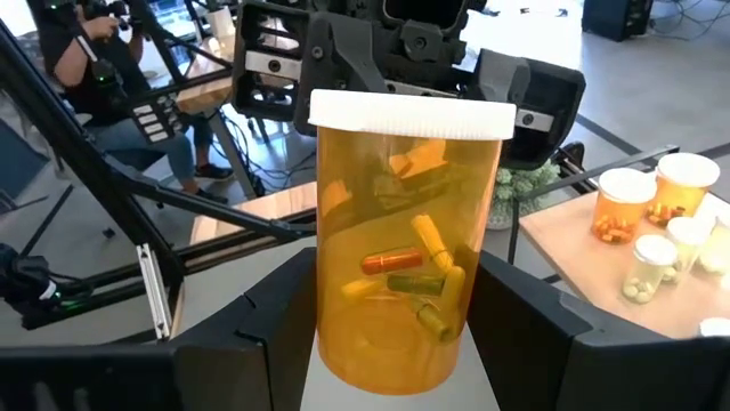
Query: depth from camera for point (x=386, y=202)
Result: 7.7 cm.
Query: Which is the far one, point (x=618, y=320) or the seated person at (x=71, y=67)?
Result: The seated person at (x=71, y=67).
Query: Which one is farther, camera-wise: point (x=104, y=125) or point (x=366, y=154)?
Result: Point (x=104, y=125).
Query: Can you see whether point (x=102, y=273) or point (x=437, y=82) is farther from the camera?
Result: Point (x=102, y=273).
